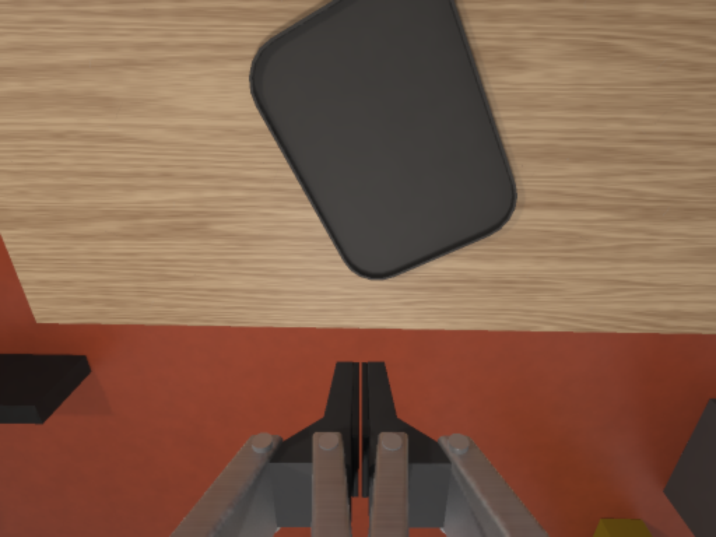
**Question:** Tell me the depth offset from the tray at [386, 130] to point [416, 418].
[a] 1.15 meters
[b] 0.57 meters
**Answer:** a

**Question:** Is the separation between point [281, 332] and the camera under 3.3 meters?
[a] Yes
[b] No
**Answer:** a

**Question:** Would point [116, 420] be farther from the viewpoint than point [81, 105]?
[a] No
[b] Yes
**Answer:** b

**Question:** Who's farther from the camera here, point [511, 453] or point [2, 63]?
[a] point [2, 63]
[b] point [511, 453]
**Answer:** b

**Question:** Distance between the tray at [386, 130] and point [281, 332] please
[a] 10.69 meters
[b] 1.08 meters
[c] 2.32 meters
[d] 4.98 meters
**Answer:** b

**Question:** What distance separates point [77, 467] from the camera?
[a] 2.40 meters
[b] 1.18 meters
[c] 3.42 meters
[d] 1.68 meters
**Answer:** d

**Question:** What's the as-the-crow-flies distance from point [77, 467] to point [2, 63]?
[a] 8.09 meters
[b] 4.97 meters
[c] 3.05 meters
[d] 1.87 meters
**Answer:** d

